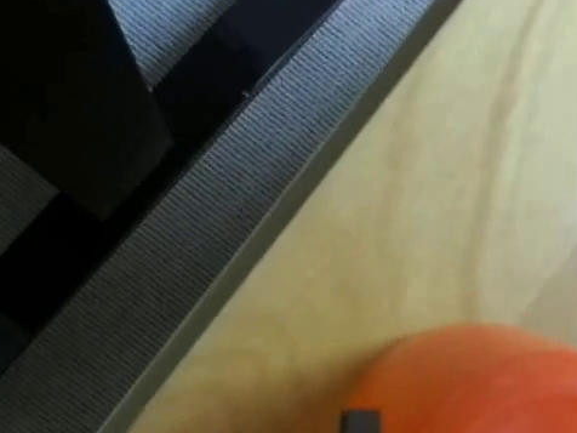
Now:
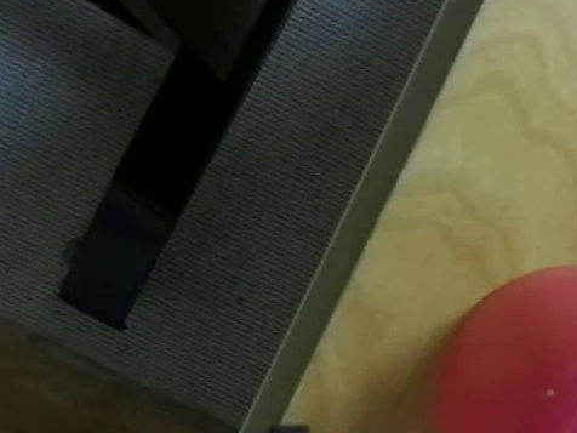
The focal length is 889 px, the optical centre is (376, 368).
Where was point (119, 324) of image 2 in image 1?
out of view
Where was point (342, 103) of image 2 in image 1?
[228, 258]
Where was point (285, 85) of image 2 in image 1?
[175, 229]
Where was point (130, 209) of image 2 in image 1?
out of view
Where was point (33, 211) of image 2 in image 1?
out of view
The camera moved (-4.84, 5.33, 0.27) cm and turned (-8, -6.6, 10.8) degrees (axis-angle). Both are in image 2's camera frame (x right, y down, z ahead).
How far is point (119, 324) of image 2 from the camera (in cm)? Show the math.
In image 1: out of view, so can't triangulate
Estimated depth ≈ 91.0 cm
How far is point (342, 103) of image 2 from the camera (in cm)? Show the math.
In image 1: (228, 258)
Lens distortion: small
Corrected for the turn = (228, 258) rotated by (8, 6.6, -10.8) degrees = (299, 153)
Shift in y = 153 - 103 = 50 px
Pixels from centre = 153 - 368 = -215 px
Depth = (focal length * move down - pixels from centre * move ahead) / shift = (889 * 5.33 - (-215) * 0.27) / 50 = (4738.37 - (-58.05)) / 50 = 4796.42 / 50 = 95.9 cm
